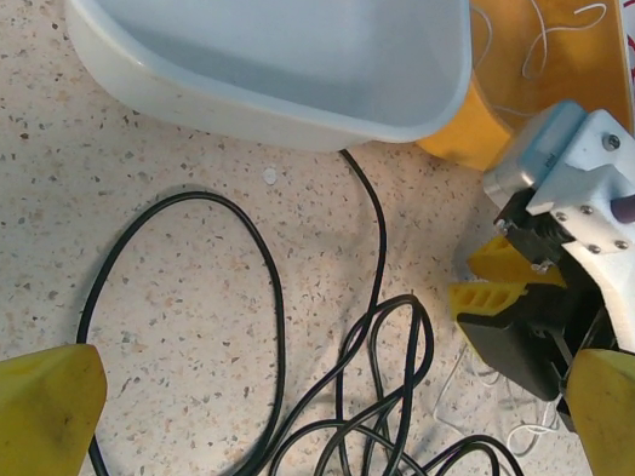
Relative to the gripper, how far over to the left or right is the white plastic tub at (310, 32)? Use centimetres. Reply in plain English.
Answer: The left-right offset of the white plastic tub with respect to the end effector is 1.4 centimeters left.
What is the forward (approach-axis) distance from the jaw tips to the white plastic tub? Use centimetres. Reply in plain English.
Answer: The along-axis distance from the fingertips to the white plastic tub works out to 18.7 centimeters.
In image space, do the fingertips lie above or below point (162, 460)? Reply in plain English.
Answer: In the picture, the fingertips are above point (162, 460).
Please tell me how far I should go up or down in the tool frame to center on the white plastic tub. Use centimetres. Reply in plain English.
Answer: In the gripper's frame, the white plastic tub sits relative to its pointing line, up or down, at 4.1 centimeters up.
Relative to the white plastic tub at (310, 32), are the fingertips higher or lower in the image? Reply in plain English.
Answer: The fingertips are lower in the image.
